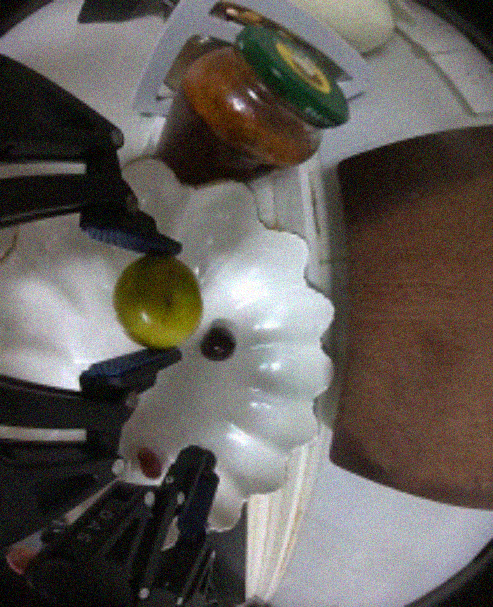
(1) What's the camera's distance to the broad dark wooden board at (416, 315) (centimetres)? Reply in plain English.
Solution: The distance from the camera to the broad dark wooden board at (416, 315) is 11.7 cm.
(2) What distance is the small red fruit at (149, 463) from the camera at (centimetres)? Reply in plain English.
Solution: From the lens, the small red fruit at (149, 463) is about 15.1 cm away.
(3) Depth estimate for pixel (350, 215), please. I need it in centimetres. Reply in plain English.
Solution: Relative to the camera, pixel (350, 215) sits at a depth of 15.7 cm.
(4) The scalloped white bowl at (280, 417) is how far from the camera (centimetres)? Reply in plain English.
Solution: The camera sees the scalloped white bowl at (280, 417) at a depth of 20.5 cm.
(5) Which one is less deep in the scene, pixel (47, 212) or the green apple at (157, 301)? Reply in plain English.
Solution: Comparing pixel (47, 212) and the green apple at (157, 301), the smaller distance from the camera belongs to pixel (47, 212).
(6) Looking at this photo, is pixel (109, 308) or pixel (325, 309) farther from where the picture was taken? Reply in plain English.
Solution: Checking pixel (109, 308) against pixel (325, 309), the farther from the camera turns out to be pixel (325, 309).
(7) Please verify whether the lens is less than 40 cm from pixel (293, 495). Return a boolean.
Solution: True
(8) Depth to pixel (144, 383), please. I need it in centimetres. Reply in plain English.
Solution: Measured from the camera, pixel (144, 383) is 8.4 cm away.
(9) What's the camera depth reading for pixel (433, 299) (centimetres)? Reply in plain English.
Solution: In camera coordinates, pixel (433, 299) has a depth of 10.7 cm.
